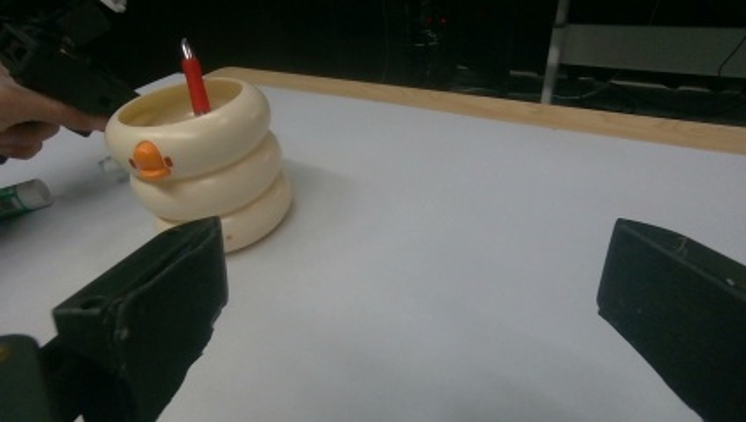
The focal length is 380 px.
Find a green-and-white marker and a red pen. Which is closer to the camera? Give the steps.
Green-and-white marker: pixel (21, 199), depth: about 33.2 cm
Red pen: pixel (194, 83), depth: about 26.6 cm
Comparison: 26.6 < 33.2
Answer: red pen
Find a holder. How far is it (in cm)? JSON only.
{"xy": [203, 166], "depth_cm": 22.4}
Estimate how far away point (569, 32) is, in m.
1.44
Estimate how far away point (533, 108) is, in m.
0.44
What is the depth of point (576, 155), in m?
0.32
